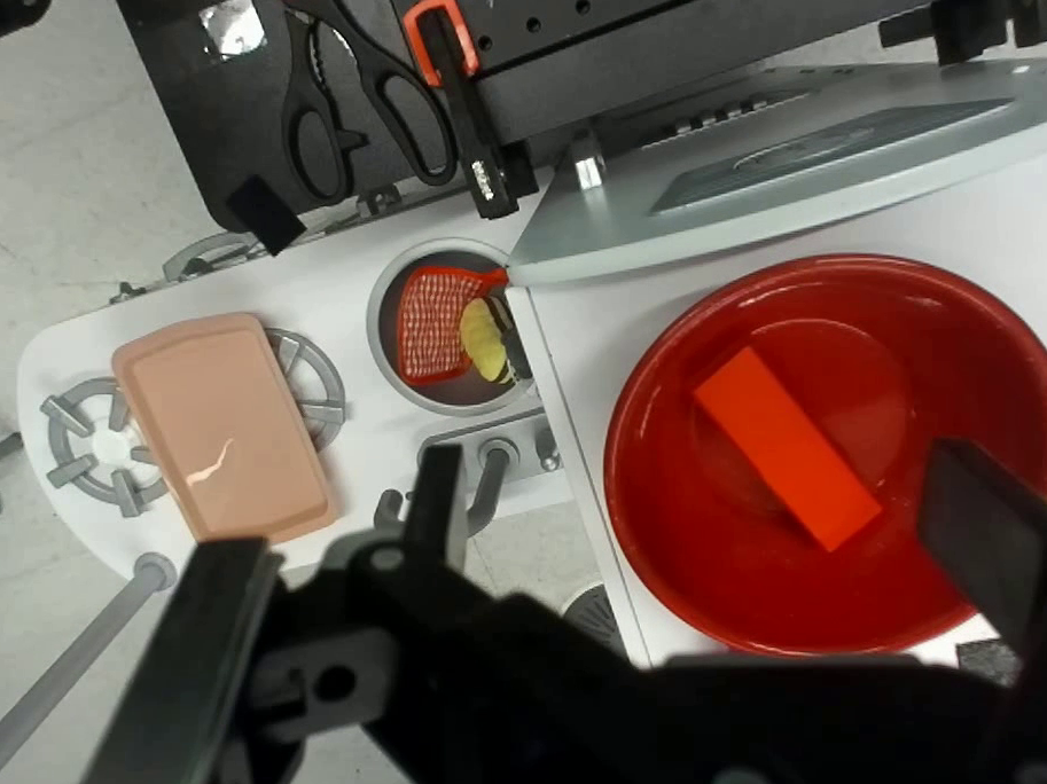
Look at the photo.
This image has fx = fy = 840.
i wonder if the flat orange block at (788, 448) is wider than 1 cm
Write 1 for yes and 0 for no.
1
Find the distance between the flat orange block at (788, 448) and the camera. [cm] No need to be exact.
Roughly 33 cm from the viewpoint.
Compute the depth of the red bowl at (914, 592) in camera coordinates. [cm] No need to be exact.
33 cm or so.
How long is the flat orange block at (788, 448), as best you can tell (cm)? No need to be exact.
I'd say 9 cm.
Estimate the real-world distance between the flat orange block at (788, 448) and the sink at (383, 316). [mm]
roughly 487 mm
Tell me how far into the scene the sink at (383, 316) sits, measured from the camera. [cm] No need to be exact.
The depth is 74 cm.
